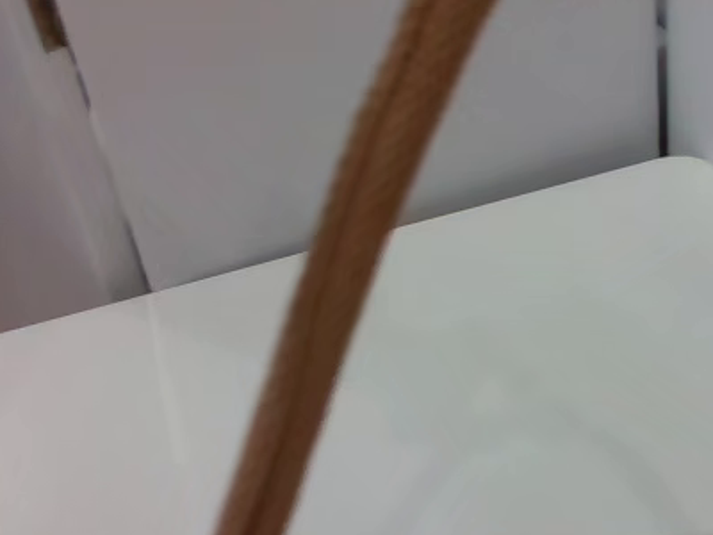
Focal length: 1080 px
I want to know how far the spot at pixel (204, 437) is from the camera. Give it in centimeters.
58.3 cm
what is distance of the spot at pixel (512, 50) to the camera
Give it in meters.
0.731 m
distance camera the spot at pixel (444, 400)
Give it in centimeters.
57.4 cm
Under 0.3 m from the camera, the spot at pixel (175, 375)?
No
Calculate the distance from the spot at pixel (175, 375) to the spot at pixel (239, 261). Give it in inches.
5.2 in
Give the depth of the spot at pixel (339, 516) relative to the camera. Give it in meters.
0.509 m
